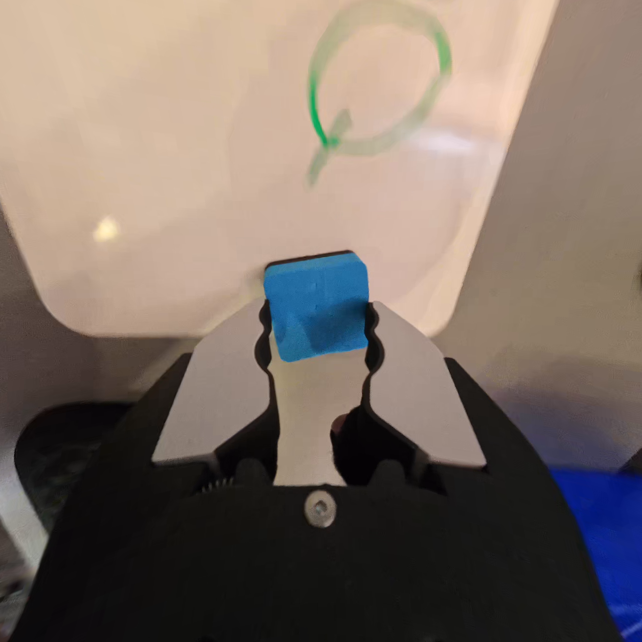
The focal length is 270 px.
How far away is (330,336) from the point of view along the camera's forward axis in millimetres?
139

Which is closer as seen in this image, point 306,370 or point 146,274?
point 146,274

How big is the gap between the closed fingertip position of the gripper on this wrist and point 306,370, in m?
0.06

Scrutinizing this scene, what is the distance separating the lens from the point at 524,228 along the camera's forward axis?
0.15 meters

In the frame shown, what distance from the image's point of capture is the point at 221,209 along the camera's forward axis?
0.13 meters

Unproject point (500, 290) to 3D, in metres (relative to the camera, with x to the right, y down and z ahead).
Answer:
(0.111, -0.019, 0.168)

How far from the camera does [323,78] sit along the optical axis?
111mm

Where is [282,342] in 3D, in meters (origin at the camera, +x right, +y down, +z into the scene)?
(-0.020, 0.011, 0.136)

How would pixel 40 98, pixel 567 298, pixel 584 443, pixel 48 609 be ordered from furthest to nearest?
pixel 584 443 → pixel 567 298 → pixel 40 98 → pixel 48 609

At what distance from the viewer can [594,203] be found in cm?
14.9

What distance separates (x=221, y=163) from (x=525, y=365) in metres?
0.23

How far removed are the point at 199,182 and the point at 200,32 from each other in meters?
0.05

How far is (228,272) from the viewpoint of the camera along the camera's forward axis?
0.470 feet

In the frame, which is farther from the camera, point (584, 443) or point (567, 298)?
point (584, 443)

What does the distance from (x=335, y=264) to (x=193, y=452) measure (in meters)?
0.10

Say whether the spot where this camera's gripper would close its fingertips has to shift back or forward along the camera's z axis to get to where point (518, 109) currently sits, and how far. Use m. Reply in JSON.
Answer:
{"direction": "back", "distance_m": 0.020}

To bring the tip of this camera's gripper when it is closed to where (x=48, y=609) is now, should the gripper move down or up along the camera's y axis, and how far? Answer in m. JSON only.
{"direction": "down", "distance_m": 0.052}

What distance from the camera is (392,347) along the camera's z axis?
9.6 centimetres

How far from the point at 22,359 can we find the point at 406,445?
0.21 meters

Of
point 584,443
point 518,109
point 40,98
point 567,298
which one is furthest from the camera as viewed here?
point 584,443

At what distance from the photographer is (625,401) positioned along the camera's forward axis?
0.23 metres

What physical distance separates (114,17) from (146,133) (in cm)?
3.5

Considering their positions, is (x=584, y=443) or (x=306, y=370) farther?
(x=584, y=443)

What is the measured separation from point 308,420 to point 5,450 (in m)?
0.20

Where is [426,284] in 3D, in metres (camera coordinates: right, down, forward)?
(0.063, -0.022, 0.160)

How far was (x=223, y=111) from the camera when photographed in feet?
0.37

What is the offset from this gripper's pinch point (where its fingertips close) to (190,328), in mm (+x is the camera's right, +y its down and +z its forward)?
(-75, 13, 11)
